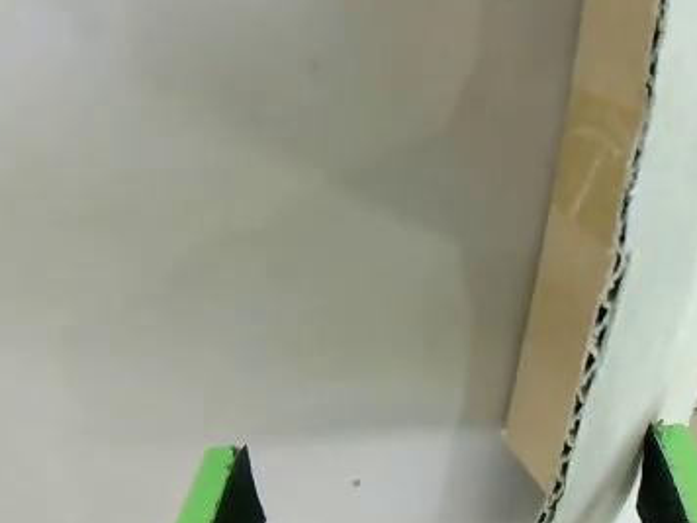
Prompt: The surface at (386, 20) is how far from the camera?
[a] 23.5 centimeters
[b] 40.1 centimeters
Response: a

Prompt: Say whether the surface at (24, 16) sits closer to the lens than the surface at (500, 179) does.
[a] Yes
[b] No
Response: a

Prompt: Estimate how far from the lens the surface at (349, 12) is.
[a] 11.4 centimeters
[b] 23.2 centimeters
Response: b

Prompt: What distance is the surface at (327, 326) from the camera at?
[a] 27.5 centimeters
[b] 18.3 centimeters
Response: a

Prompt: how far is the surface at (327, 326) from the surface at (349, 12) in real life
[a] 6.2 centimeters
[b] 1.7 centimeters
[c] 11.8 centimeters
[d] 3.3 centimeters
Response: c

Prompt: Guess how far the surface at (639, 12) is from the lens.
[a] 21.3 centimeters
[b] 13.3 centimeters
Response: a

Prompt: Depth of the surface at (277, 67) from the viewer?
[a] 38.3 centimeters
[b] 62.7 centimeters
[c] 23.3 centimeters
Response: c

